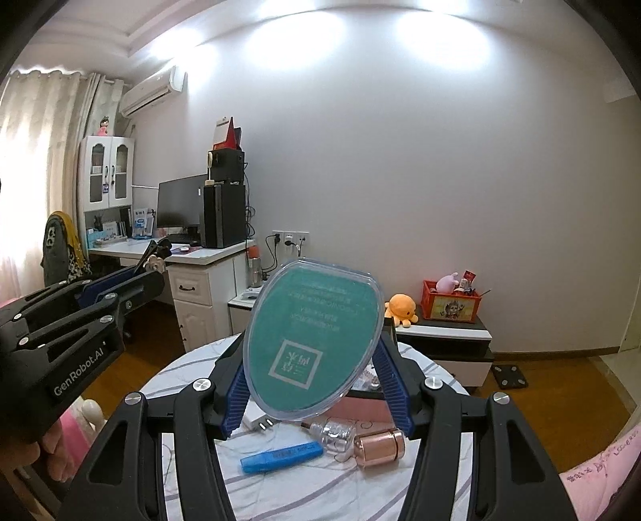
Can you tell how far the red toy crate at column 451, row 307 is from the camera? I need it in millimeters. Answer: 1192 mm.
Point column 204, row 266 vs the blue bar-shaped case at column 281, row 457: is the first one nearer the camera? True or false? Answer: False.
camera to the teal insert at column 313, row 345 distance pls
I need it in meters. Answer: 0.09 m.
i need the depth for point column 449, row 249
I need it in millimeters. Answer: 1317 mm.
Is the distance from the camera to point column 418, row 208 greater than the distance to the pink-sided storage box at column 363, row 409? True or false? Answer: True.
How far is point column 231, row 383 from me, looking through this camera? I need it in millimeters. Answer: 76 mm.
